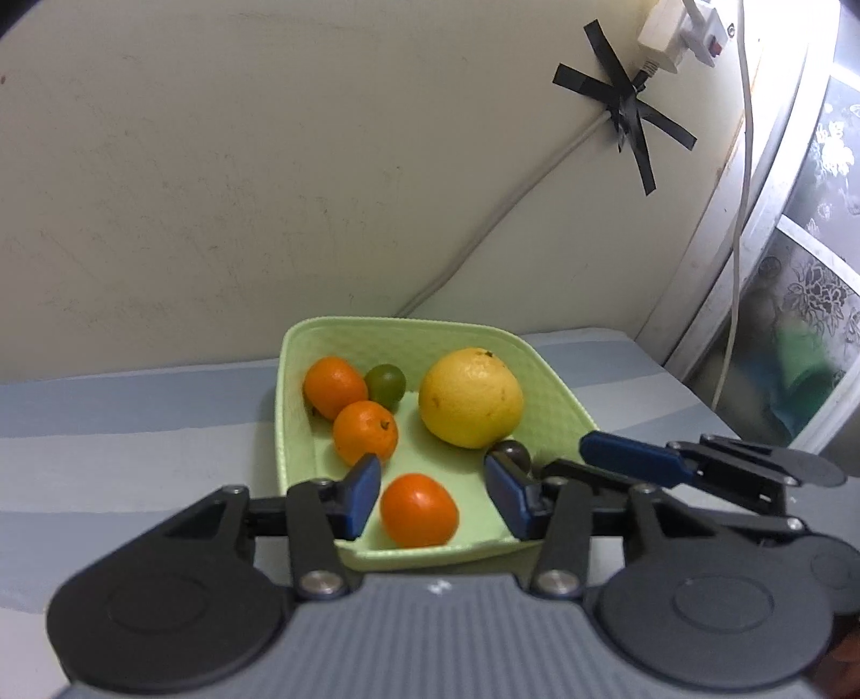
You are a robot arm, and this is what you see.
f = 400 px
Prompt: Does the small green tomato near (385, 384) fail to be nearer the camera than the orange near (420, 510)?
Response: yes

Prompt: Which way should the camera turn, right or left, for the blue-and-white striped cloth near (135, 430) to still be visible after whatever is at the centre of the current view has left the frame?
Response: left

